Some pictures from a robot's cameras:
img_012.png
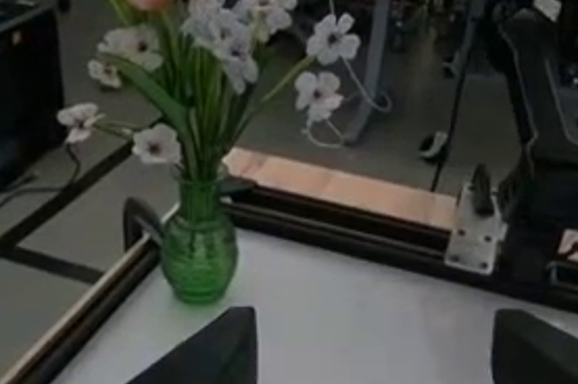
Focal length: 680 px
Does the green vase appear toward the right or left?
left
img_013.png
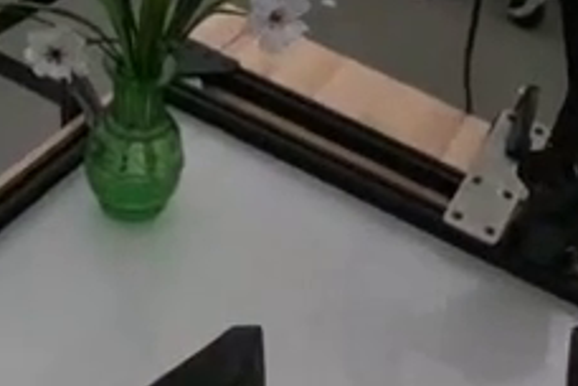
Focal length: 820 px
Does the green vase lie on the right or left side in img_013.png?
left
